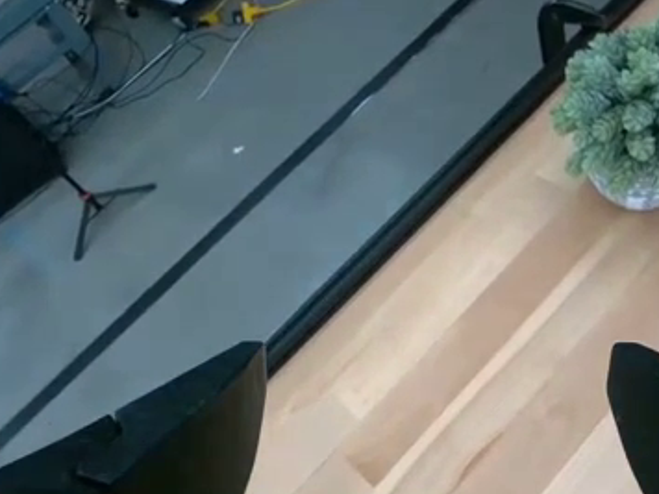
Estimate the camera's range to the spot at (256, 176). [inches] 86
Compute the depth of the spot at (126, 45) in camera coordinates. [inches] 130
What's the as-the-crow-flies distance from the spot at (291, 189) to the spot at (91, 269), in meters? 0.80
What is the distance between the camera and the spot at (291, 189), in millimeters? 2065
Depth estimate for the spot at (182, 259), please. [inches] 81
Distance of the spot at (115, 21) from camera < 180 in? yes
